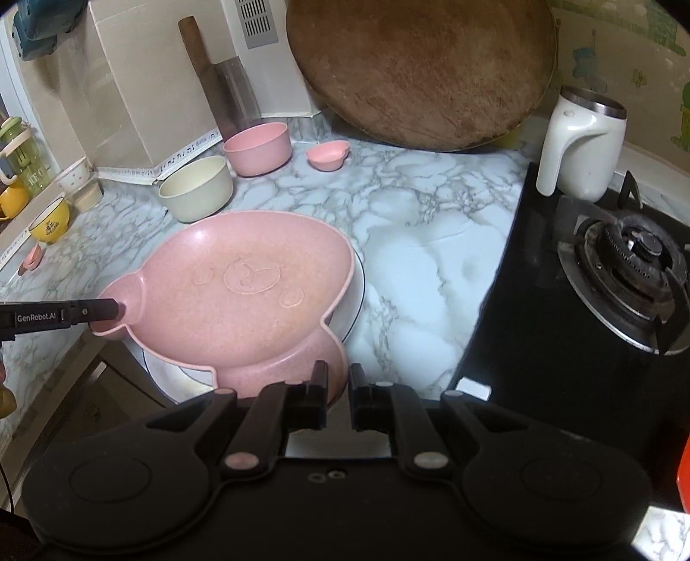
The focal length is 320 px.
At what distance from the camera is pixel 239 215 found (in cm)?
26.5

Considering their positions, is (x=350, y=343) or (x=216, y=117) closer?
(x=350, y=343)

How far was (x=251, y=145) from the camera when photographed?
51.8cm

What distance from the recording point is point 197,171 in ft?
1.49

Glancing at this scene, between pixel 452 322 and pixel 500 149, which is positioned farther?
pixel 500 149

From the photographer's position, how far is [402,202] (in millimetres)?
371

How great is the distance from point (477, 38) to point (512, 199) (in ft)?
0.70

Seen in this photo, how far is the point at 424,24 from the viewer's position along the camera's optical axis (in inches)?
11.42

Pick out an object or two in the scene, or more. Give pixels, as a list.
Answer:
- white plate [352, 302]

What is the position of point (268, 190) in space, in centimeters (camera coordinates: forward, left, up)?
(44.9, 10.1, 15.1)

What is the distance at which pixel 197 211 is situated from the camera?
1.341ft

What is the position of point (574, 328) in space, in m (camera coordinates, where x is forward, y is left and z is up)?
(0.213, -0.196, -0.029)

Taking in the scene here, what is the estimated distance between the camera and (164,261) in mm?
246

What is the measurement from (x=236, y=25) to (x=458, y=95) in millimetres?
416

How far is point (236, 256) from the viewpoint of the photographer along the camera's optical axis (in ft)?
0.84

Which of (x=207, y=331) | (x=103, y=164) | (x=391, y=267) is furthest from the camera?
(x=103, y=164)

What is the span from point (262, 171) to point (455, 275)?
1.134 ft

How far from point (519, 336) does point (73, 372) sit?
0.50 m
